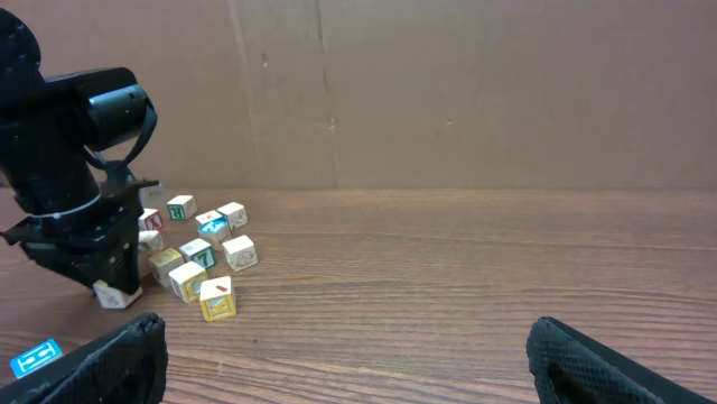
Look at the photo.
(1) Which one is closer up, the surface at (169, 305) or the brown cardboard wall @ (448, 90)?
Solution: surface at (169, 305)
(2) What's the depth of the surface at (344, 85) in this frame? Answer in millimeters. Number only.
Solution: 580
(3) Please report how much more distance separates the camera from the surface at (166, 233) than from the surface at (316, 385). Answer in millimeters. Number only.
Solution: 259
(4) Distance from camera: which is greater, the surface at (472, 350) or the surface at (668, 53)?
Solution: surface at (668, 53)
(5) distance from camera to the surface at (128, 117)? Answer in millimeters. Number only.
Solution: 332
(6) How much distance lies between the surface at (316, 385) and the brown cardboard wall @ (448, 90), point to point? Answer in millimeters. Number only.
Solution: 444
